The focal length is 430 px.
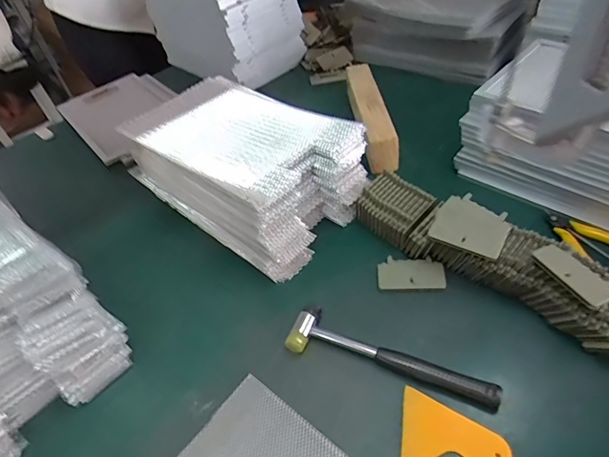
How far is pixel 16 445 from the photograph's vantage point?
47.4 cm

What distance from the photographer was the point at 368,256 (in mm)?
601

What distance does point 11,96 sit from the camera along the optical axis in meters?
2.34

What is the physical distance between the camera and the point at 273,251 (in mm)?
552

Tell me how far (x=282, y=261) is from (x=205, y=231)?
161mm

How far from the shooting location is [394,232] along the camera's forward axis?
0.59 meters

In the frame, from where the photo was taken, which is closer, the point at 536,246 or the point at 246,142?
the point at 536,246

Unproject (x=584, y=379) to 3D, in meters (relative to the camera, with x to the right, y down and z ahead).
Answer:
(0.300, 0.161, 0.462)

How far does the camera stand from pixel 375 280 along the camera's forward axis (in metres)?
0.57

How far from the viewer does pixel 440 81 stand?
906 mm

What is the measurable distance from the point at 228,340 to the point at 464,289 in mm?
305

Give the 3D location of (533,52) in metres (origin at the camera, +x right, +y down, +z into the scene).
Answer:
(0.373, -0.286, 0.688)

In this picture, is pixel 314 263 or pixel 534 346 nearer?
pixel 534 346

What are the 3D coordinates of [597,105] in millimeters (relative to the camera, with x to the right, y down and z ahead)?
(134, -56, 193)

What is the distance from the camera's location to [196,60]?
102.1cm

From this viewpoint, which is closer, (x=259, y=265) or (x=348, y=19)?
(x=259, y=265)

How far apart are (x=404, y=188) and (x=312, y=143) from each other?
15.0 centimetres

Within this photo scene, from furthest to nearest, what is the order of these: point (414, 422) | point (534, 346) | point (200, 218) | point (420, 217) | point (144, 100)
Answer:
point (144, 100) > point (200, 218) > point (420, 217) > point (534, 346) > point (414, 422)

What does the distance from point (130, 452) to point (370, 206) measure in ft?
1.39

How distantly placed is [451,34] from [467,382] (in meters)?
0.66

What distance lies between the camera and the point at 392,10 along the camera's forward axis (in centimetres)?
90.5

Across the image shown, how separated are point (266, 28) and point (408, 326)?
28.10 inches

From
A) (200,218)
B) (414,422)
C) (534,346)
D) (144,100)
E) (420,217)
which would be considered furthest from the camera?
(144,100)
